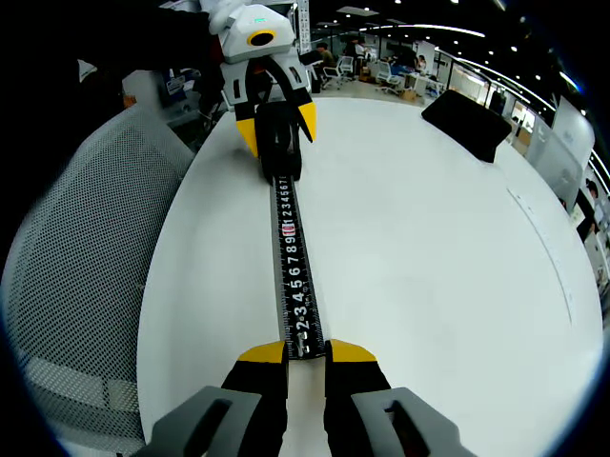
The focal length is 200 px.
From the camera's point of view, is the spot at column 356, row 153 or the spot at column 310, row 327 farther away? The spot at column 356, row 153
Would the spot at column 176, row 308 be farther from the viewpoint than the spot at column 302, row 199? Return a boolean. False
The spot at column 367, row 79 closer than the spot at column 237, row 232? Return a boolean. False
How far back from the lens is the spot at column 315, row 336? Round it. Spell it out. Twelve centimetres
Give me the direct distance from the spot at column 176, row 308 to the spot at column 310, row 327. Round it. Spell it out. Eleven centimetres
